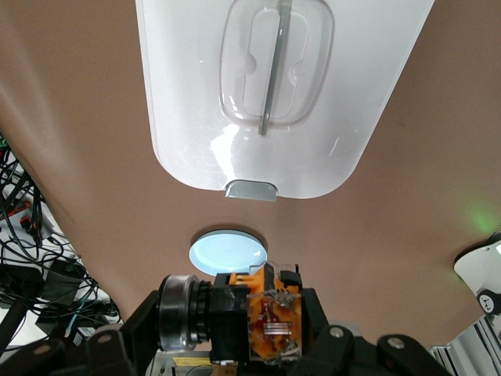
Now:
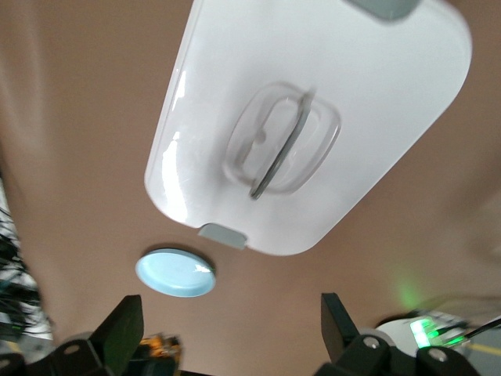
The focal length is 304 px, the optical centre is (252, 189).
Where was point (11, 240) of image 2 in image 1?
[76, 260]
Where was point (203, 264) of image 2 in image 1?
[249, 238]
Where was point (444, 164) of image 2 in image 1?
[485, 48]
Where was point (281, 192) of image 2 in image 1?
[295, 122]
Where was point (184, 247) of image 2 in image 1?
[227, 225]
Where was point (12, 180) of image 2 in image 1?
[55, 202]
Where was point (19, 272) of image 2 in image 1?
[92, 288]
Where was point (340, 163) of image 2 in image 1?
[349, 66]
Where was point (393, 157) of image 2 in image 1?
[409, 38]
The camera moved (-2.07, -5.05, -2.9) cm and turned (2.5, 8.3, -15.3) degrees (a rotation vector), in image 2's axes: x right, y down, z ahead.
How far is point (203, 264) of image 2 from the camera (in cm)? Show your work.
Same point in image 1: (249, 238)
Lens distortion: small
Without the rotation = (249, 238) rotated by (-2.5, -8.3, 15.3) degrees = (190, 244)
Parallax in y = 244 − 264 = -20 px
Pixels from centre = 244 − 189 = 55 px
Depth = (focal length × move down − pixels from centre × move ahead) / parallax = (304 × (-5.05) − 55 × (-2.9)) / (-20) = (-1535.2 − (-159.5)) / (-20) = -1375.7 / (-20) = 68.8 cm
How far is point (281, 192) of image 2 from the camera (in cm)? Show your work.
Same point in image 1: (295, 122)
Lens distortion: small
Without the rotation = (295, 122) rotated by (-2.5, -8.3, 15.3) degrees = (265, 144)
Parallax in y = 144 − 192 = -48 px
Pixels from centre = 144 − 189 = -45 px
Depth = (focal length × move down − pixels from centre × move ahead) / parallax = (304 × (-5.05) − (-45) × (-2.9)) / (-48) = (-1535.2 − 130.5) / (-48) = -1665.7 / (-48) = 34.7 cm
